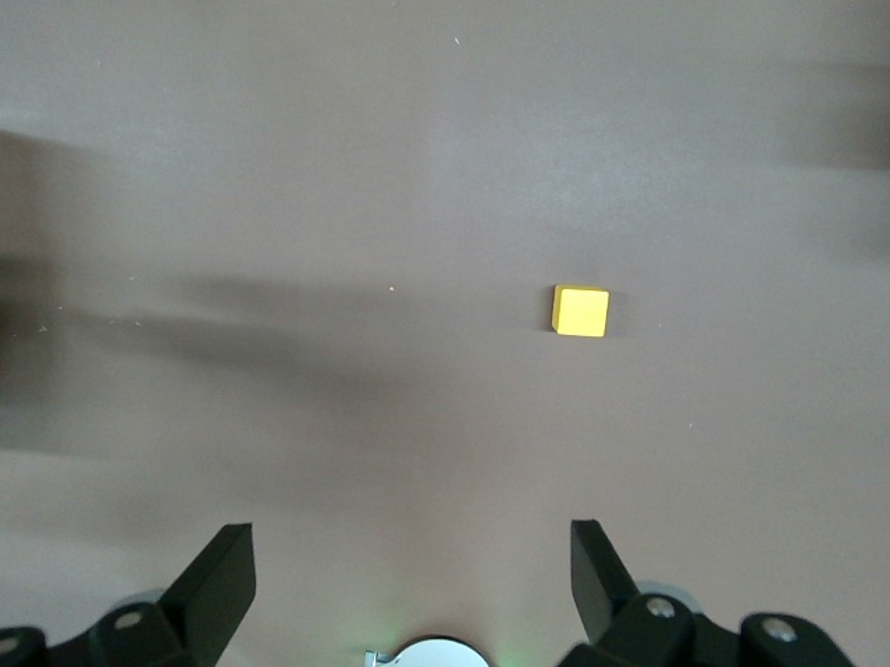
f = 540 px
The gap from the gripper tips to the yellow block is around 17.5 inches.
